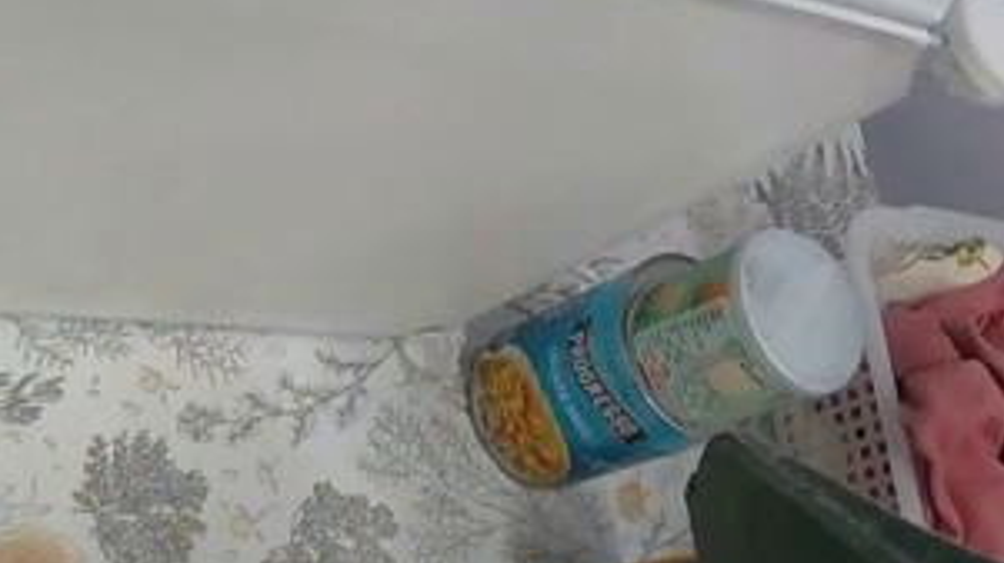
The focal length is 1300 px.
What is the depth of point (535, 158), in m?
0.428
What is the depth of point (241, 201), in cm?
43.8
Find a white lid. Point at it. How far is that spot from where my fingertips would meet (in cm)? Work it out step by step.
Where the fingertips would meet: pixel (288, 463), depth ≈ 14.9 cm
White lid: pixel (798, 308), depth ≈ 50.5 cm
Forward = object depth - fingertip depth = 50.5 - 14.9 = 35.6 cm
Right of the fingertips ≈ 19.0 cm
Down from the fingertips ≈ -1.6 cm
Total distance = √(forward² + right² + down²) = √(35.6² + 19.0² + (-1.6)²) = 40.4 cm
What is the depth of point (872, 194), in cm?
86.4
